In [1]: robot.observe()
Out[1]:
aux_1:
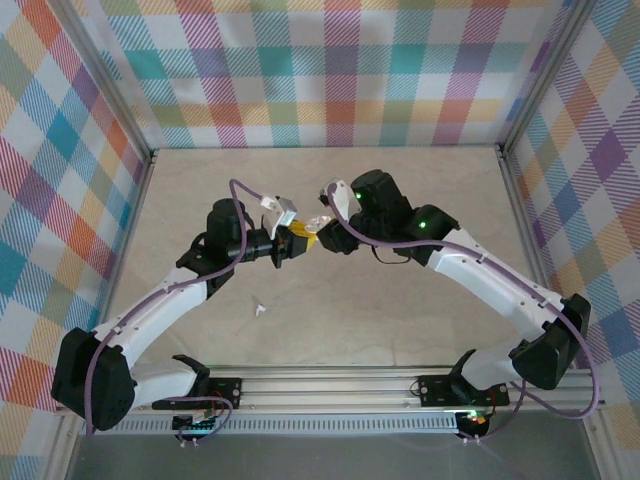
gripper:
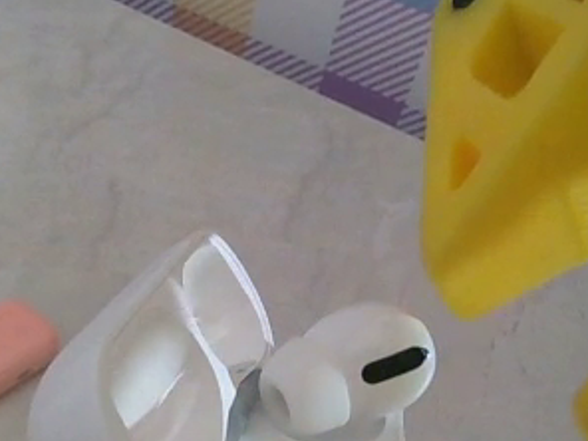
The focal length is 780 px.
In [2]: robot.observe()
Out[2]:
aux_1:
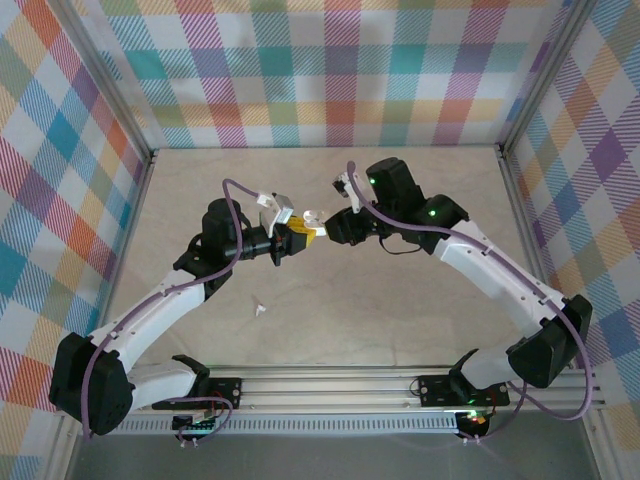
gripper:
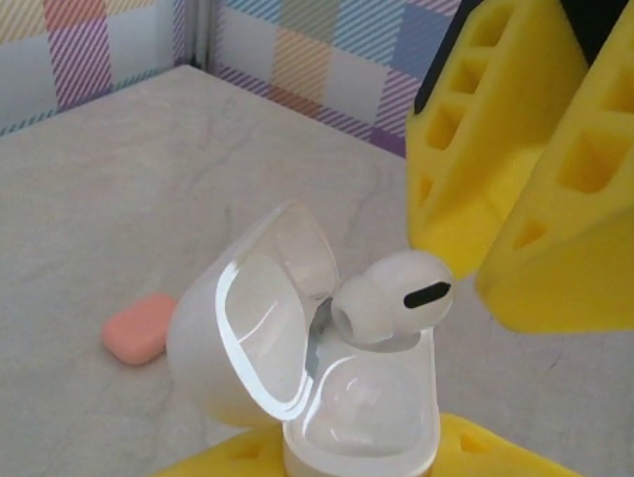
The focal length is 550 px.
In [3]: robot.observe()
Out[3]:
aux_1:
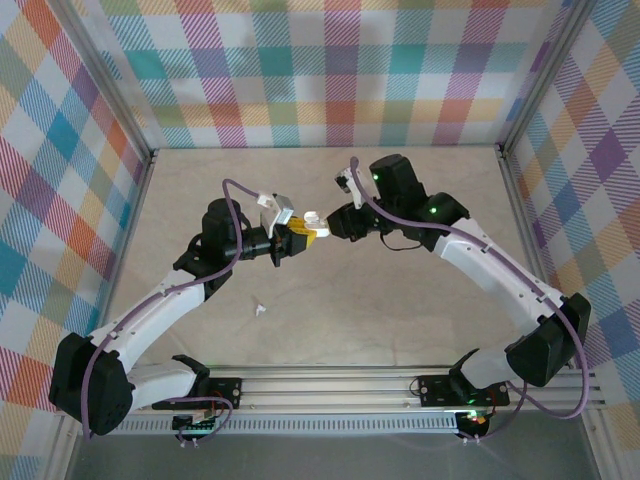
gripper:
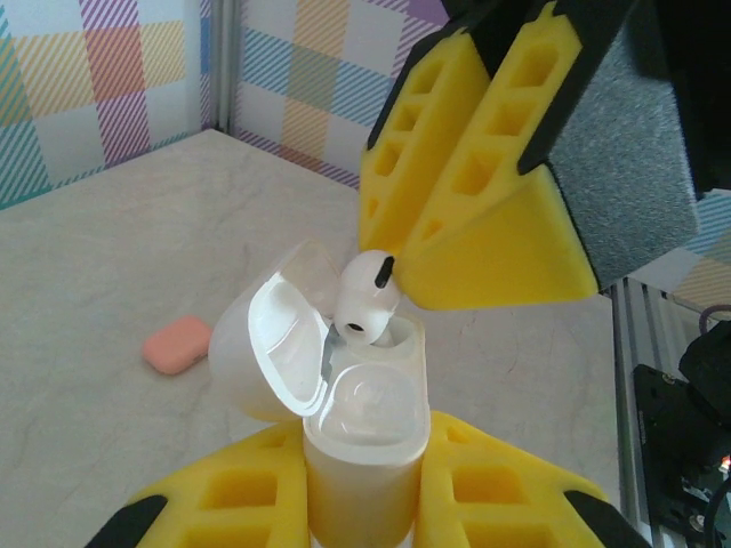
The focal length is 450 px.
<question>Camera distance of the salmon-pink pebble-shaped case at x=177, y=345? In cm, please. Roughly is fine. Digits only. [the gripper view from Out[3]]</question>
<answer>39</answer>
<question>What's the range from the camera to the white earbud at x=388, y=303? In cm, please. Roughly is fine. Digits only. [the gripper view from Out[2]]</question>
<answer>10</answer>
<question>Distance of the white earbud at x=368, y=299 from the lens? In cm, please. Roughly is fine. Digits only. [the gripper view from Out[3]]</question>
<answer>10</answer>
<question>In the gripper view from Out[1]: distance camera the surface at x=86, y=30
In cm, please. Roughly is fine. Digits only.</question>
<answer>71</answer>
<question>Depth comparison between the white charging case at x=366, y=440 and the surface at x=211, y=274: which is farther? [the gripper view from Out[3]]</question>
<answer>surface at x=211, y=274</answer>
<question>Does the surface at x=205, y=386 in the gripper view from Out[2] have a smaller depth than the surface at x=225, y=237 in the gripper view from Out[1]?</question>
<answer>Yes.</answer>
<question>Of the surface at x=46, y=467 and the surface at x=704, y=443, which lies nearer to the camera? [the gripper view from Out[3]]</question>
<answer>surface at x=46, y=467</answer>
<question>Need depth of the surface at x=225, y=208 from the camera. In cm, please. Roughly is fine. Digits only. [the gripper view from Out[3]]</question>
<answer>61</answer>
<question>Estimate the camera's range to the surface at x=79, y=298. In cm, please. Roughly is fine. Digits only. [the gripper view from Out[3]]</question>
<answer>43</answer>
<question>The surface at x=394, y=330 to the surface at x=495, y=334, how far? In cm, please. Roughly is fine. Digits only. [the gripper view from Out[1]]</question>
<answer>43</answer>
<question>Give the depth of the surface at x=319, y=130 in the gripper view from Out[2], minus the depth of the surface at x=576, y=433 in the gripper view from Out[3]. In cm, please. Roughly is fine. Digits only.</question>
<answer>29</answer>
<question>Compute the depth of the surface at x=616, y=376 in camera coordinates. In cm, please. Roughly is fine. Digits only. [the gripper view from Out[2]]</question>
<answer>47</answer>
